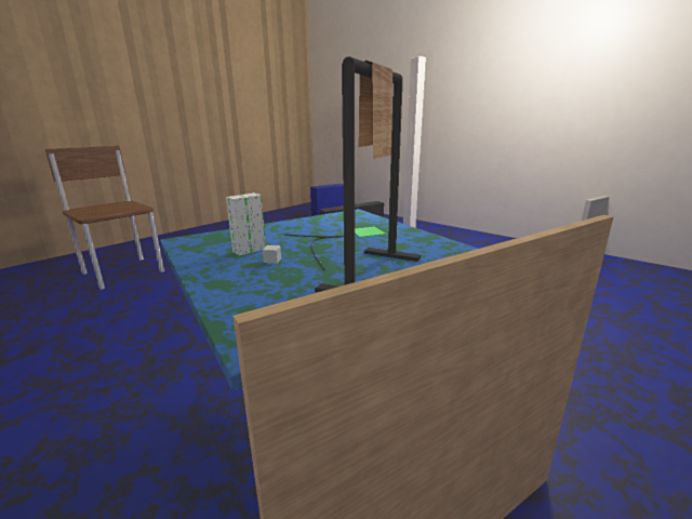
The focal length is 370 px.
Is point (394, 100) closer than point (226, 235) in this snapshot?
Yes

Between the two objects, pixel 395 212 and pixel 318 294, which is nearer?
pixel 318 294

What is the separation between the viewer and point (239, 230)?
1.04m

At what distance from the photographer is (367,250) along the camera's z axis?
1.06 m

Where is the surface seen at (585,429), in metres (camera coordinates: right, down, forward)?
(0.815, 0.579, 1.242)

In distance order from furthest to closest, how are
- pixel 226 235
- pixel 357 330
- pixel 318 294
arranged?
1. pixel 226 235
2. pixel 357 330
3. pixel 318 294

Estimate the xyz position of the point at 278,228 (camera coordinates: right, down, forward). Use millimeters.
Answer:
(-246, -112, 1327)

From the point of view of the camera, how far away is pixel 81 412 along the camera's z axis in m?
1.34

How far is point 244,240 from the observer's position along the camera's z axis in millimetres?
1058

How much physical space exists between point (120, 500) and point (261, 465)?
87.9 centimetres

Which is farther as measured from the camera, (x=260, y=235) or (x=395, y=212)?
(x=260, y=235)

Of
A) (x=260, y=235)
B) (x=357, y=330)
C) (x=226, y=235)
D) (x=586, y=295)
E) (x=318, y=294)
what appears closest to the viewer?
(x=318, y=294)

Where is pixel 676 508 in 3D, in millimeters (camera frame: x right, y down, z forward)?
(893, 674, 987)

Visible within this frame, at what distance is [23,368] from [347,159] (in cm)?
179.6

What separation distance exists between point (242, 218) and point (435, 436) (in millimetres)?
733

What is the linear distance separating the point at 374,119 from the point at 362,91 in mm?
62

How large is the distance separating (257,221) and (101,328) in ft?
4.55

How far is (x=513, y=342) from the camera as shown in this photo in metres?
0.71

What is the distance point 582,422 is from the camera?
1273 mm

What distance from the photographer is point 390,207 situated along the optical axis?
3.232 feet

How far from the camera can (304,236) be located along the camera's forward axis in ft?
4.03

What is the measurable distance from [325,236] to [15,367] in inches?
60.23

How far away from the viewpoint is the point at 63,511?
996 millimetres
